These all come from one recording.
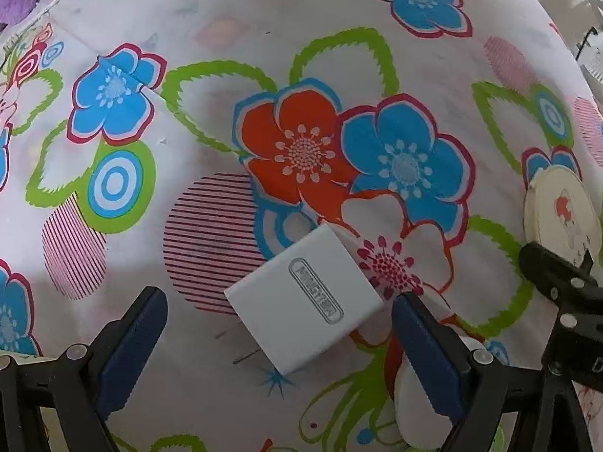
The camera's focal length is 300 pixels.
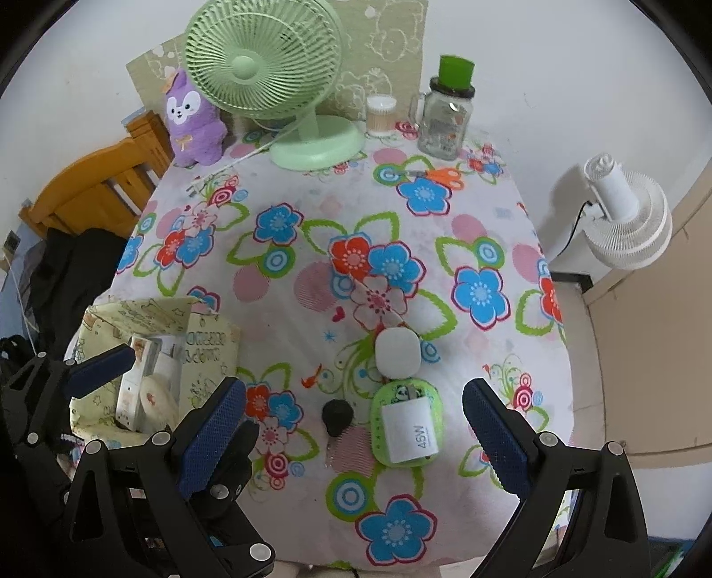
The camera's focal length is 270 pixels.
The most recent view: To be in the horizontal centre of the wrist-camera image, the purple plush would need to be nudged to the right.
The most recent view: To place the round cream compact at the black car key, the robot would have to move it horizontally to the right in the image.
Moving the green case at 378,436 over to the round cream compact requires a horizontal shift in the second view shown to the left.
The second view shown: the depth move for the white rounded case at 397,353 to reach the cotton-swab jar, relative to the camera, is farther
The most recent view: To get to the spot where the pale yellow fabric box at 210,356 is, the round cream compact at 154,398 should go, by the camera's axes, 4 inches to the right, 2 inches up and 0 inches back.
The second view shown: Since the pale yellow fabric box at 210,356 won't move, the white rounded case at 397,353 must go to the left in the image to meet it.
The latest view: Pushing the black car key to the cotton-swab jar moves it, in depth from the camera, farther
